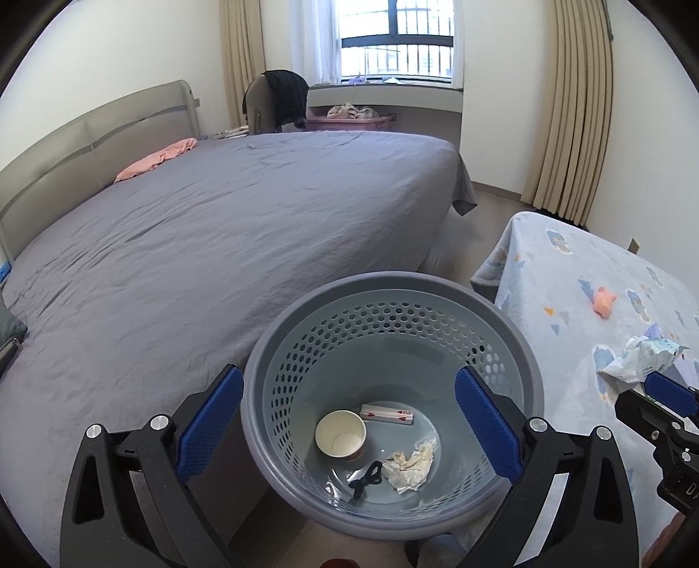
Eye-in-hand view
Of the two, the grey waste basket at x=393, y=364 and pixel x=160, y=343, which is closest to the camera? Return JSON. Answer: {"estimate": "pixel x=160, y=343"}
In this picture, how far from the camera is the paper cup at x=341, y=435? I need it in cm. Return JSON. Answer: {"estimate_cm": 33.9}
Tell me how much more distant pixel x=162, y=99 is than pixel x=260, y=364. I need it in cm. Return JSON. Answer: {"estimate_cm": 105.1}
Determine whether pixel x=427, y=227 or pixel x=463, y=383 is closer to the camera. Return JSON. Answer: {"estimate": "pixel x=463, y=383"}
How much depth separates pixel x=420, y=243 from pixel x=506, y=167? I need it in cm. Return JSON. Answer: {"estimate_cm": 86.1}
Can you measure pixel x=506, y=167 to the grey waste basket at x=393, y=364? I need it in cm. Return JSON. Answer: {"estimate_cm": 186.2}
